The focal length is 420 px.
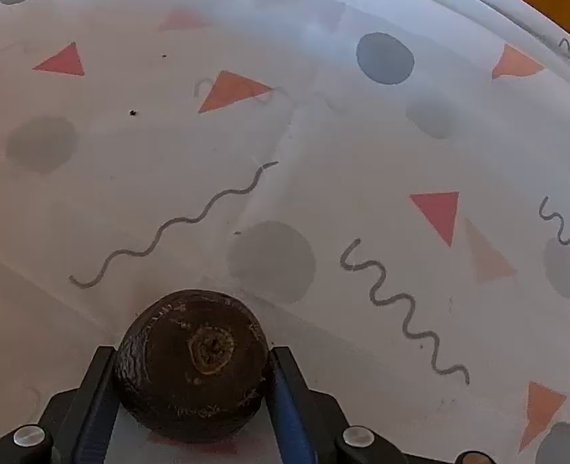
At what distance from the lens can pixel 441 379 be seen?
13.7 cm

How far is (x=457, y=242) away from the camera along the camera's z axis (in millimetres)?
165

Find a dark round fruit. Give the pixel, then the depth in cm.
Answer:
(193, 363), 10.1 cm

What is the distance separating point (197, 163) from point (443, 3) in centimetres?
20.3

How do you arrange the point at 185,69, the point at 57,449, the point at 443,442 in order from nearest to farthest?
the point at 57,449
the point at 443,442
the point at 185,69

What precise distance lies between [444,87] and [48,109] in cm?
19.2

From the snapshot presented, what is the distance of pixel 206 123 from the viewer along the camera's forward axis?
0.166 meters

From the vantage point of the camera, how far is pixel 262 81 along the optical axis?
0.602 ft

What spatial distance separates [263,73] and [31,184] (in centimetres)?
11.5

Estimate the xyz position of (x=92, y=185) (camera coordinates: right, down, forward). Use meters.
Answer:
(-0.071, -0.018, 0.141)

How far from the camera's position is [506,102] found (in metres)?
0.197

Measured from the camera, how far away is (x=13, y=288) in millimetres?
117

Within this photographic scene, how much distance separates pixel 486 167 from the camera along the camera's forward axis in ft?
0.617

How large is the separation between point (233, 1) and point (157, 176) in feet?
0.374

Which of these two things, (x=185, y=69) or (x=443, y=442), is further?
(x=185, y=69)

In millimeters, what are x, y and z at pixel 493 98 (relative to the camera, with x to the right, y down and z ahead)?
(117, -71, 198)

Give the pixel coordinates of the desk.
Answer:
(336, 154)

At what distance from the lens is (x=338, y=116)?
182 millimetres
